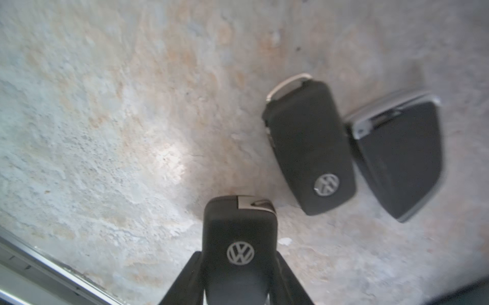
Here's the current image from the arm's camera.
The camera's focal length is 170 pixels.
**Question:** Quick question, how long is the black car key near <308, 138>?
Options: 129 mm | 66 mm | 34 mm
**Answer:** 66 mm

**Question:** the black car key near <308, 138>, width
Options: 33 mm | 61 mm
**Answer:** 33 mm

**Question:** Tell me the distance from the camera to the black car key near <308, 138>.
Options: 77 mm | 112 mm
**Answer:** 77 mm

